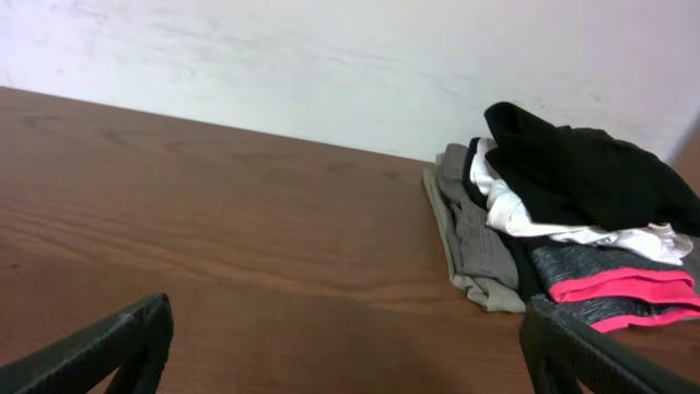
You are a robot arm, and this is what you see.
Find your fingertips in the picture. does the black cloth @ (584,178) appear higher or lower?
The black cloth @ (584,178) is higher in the picture.
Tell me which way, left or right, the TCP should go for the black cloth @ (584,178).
Looks like right.
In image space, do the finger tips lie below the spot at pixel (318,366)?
No.
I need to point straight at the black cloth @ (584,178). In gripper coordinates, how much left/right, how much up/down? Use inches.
Go 9.2 inches to the right and 2.3 inches down.
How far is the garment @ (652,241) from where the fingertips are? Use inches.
Estimated at 15.5 inches.
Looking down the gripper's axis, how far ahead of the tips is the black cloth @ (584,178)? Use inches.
Looks like 9.9 inches.
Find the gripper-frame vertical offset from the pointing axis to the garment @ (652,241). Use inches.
The gripper's vertical error to the garment @ (652,241), expressed in its own frame, is 4.5 inches down.
